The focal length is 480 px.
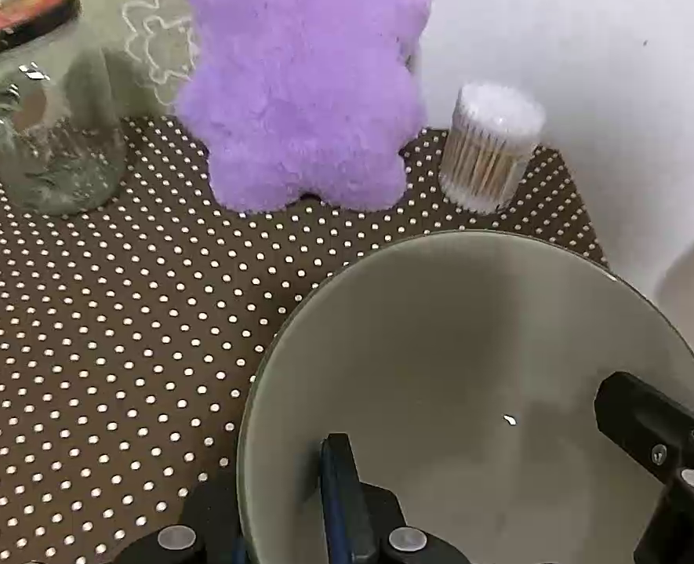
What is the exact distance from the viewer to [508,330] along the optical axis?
133 millimetres

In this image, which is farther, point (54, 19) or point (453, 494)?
point (54, 19)

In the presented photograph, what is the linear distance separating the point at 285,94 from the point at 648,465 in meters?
0.223

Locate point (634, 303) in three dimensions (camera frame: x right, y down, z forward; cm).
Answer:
(8.1, 0.5, 11.8)

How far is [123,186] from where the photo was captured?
0.981ft

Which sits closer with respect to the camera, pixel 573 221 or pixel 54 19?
pixel 54 19

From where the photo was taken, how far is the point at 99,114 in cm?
24.6

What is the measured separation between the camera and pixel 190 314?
0.793 feet

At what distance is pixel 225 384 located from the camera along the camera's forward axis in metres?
0.220

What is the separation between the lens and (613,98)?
34.6 cm

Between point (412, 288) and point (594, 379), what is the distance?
6.3cm

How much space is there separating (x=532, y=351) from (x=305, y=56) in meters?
0.178

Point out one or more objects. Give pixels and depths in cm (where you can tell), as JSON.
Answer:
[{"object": "brown dotted tablecloth", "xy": [9, 369], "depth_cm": 20.8}, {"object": "purple plush toy", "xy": [307, 48], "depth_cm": 22.3}, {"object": "glass jar", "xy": [44, 110]}, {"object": "large pale grey-green bowl", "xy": [471, 369], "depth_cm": 13.5}]

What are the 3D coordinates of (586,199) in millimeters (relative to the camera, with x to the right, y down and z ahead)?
(241, -85, 438)

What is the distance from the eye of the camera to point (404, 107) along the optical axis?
253mm

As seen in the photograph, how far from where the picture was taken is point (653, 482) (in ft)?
0.359

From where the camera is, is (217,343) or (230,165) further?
(230,165)

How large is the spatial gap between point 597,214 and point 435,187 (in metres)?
0.242
